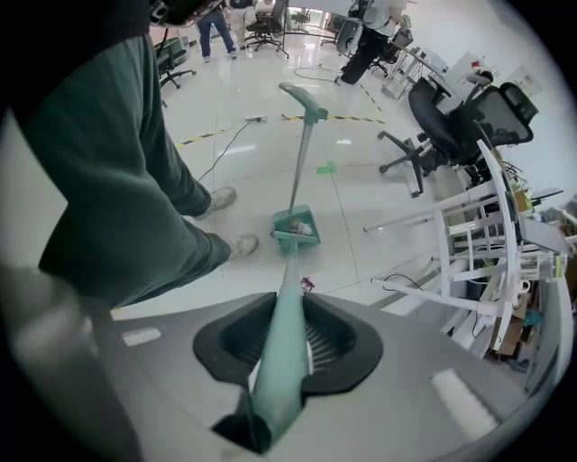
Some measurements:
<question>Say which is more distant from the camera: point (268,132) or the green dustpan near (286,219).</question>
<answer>Point (268,132).</answer>
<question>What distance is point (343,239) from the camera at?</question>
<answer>838 millimeters.</answer>
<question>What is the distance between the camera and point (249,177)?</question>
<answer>862 millimeters.</answer>
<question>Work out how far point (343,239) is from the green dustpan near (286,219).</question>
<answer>396 millimeters.</answer>
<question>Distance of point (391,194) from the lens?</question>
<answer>936 millimeters.</answer>
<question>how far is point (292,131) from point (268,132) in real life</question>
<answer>194 millimeters.</answer>
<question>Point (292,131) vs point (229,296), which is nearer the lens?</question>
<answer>Point (229,296).</answer>
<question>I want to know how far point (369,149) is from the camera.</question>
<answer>996 millimeters.</answer>
